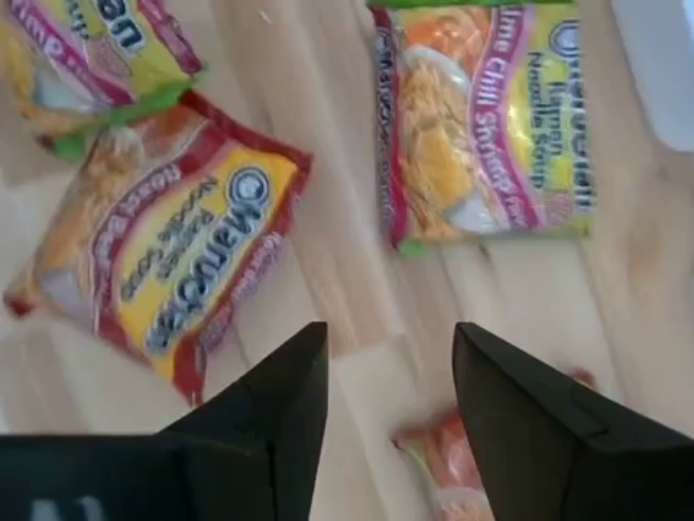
<question>Depth reading at the roast beef packet at <162, 246>?
(A) 0.218 meters
(B) 0.132 meters</question>
<answer>A</answer>
<question>Depth reading at the spot at <620, 102>?
(A) 0.432 meters
(B) 0.272 meters</question>
<answer>B</answer>
<question>Depth reading at the spot at <142, 155>?
(A) 0.423 meters
(B) 0.236 meters
(C) 0.131 meters</question>
<answer>B</answer>
<question>Depth reading at the spot at <127, 369>?
(A) 0.444 meters
(B) 0.256 meters</question>
<answer>B</answer>
<question>Depth reading at the spot at <395, 320>?
(A) 0.265 meters
(B) 0.144 meters</question>
<answer>A</answer>
<question>Depth reading at the spot at <350, 107>?
(A) 0.451 meters
(B) 0.262 meters
(C) 0.153 meters
(D) 0.774 meters</question>
<answer>B</answer>
